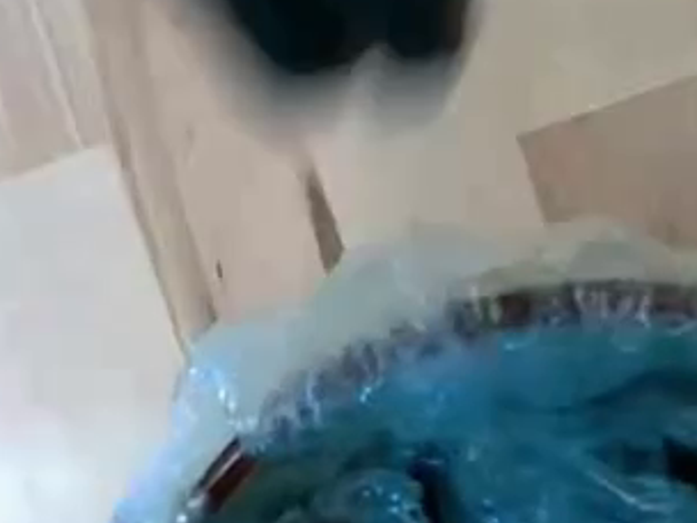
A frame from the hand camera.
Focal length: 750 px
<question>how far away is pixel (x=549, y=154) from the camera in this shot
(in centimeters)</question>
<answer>14</answer>
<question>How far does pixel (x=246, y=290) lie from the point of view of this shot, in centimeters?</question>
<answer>15</answer>
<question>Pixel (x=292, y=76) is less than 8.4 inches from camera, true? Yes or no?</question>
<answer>Yes.</answer>
